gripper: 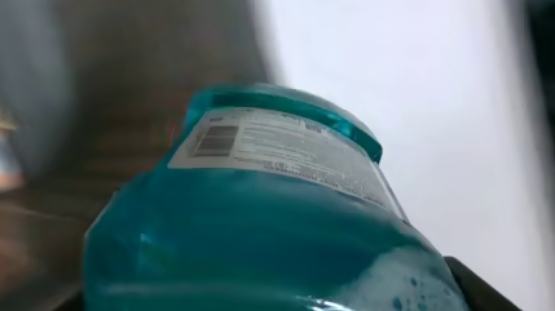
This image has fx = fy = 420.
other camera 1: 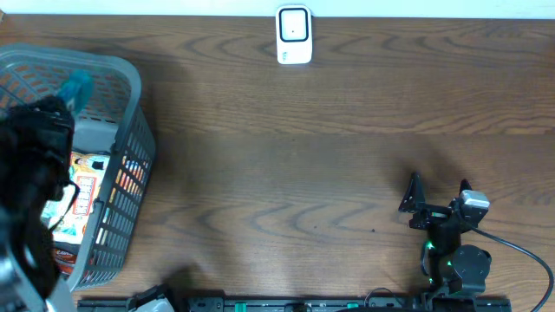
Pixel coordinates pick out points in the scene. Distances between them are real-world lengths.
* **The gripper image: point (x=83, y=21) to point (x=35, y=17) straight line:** 4.7 centimetres
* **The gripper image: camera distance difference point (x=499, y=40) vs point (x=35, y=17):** 9.1 centimetres
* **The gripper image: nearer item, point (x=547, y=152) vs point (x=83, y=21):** Point (x=83, y=21)
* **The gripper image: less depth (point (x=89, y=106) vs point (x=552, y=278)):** Point (x=89, y=106)
